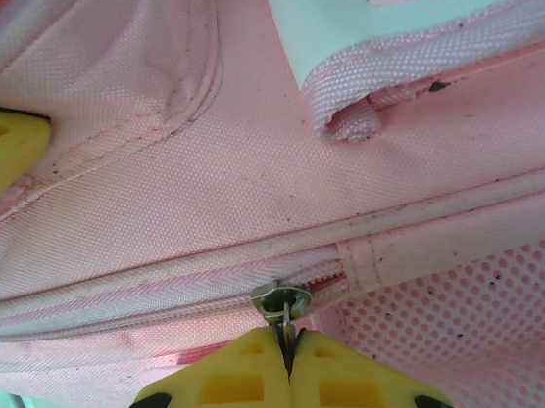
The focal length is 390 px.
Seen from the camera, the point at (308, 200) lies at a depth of 3 inches.
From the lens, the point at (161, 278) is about 4 inches away.
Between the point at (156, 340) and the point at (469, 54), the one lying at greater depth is the point at (156, 340).
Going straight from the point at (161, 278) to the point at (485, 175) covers 3 inches.
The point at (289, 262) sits 3 inches from the camera.
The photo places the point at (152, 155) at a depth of 4 inches.
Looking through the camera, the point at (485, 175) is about 3 inches away.
